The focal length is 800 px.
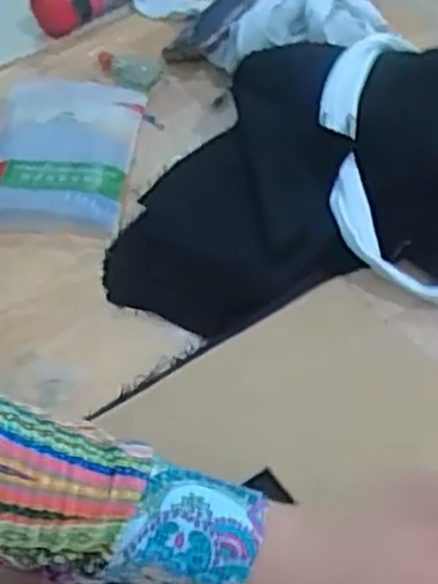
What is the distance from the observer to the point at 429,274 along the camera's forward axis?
1.848 feet

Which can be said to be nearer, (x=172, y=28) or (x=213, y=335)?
(x=213, y=335)

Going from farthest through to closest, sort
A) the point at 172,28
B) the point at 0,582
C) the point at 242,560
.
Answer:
the point at 172,28, the point at 0,582, the point at 242,560

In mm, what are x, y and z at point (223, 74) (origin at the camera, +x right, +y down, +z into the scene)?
(7, -188, 747)

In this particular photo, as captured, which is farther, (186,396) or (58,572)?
(186,396)

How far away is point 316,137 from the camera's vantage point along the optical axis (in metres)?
0.608

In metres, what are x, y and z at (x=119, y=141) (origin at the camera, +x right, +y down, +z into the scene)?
(-0.078, -0.118, 0.689)

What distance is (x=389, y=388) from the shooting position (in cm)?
48.2

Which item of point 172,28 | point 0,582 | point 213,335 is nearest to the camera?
point 0,582

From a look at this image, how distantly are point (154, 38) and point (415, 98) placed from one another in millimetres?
306

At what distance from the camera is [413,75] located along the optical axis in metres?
0.612

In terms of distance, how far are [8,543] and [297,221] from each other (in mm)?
314

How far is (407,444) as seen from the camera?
17.99 inches

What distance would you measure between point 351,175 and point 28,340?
0.832ft

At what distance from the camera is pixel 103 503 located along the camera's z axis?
0.359 metres

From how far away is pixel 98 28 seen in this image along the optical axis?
2.702 ft

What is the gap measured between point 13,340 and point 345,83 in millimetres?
302

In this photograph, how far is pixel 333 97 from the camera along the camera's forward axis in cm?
61.0

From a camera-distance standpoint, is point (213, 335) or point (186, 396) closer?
point (186, 396)

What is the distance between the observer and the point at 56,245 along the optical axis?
0.626m

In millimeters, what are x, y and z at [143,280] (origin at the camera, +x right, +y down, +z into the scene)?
(-52, -6, 588)

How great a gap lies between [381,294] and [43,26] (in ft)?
1.465

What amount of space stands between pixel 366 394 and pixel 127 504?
0.180 m
